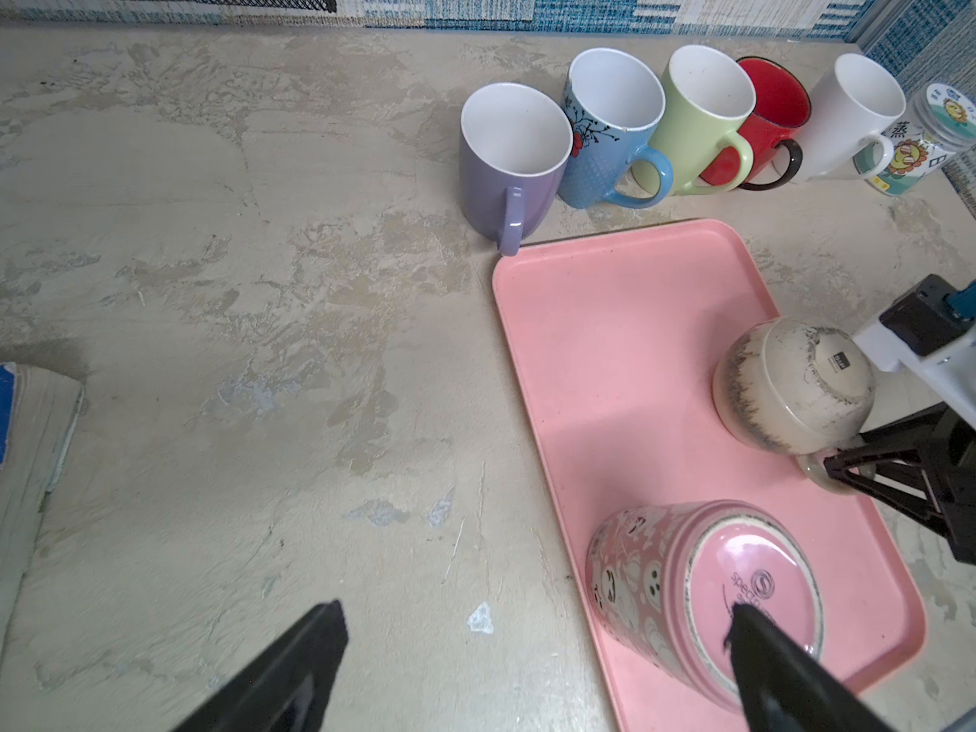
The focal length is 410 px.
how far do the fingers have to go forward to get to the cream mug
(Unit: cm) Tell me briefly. Looks like 18.9 centimetres.
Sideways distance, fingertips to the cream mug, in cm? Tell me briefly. About 18.7 centimetres to the right.
